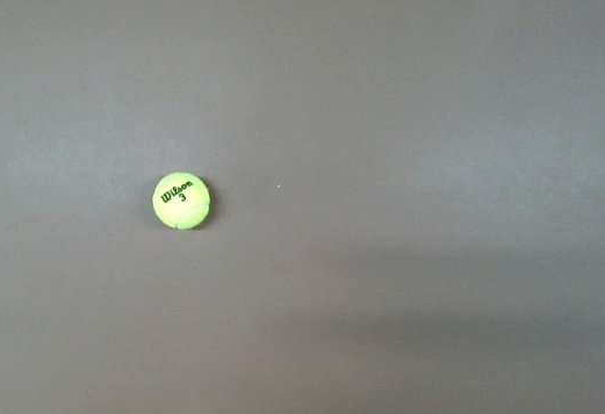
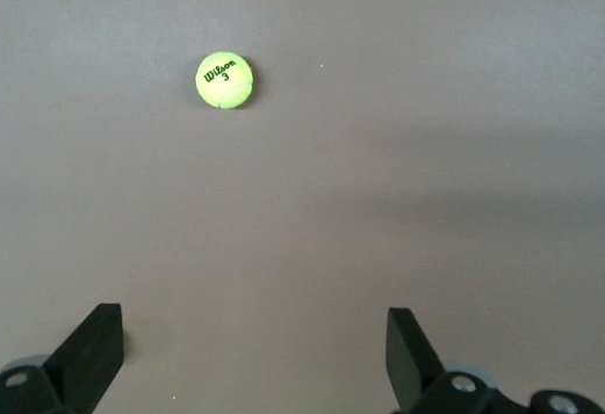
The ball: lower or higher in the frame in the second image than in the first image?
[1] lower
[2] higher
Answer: [2] higher
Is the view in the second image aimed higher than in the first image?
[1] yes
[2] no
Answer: [2] no
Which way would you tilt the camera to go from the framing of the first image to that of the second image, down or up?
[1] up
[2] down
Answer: [2] down
